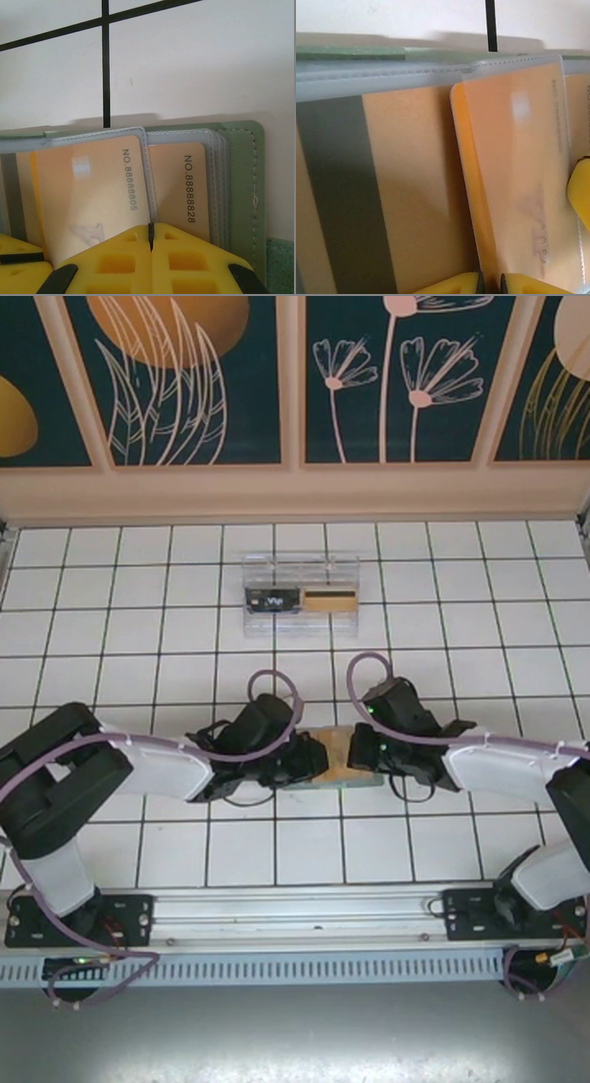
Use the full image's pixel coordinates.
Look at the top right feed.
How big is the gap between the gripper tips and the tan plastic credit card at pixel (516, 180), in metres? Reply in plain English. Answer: Distance from the fingertips to the tan plastic credit card at pixel (516, 180): 0.031 m.
